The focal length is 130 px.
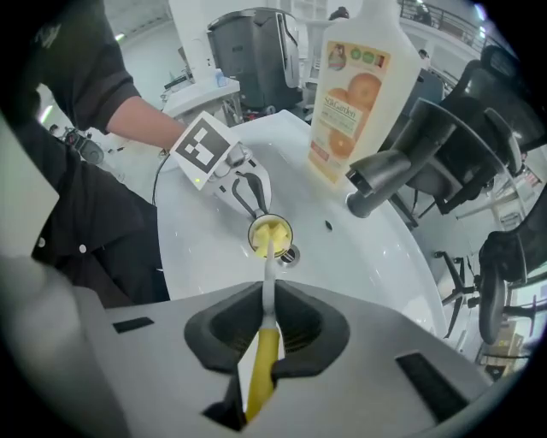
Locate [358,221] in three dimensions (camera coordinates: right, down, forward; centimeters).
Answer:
(13.7, 0.4, 18.6)

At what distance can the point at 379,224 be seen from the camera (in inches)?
6.90

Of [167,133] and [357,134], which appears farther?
[167,133]

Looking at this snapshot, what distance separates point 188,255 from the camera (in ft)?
0.60

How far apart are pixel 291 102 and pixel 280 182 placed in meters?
1.47

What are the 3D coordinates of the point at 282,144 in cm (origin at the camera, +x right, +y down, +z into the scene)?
(2.0, -16.4, 26.1)

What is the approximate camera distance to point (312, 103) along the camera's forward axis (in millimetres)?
1087

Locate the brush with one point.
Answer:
[267,278]

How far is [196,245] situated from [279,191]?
0.18 meters

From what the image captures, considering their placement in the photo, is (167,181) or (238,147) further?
(167,181)

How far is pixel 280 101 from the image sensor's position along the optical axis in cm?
102.4

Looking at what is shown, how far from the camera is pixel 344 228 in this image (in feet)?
0.62

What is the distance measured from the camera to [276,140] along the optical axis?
26.7 centimetres

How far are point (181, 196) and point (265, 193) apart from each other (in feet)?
0.56

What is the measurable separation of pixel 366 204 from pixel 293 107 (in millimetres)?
1592

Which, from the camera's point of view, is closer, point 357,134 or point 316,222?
point 357,134

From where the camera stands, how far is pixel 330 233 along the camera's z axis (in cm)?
19.7

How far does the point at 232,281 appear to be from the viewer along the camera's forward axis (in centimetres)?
18.1
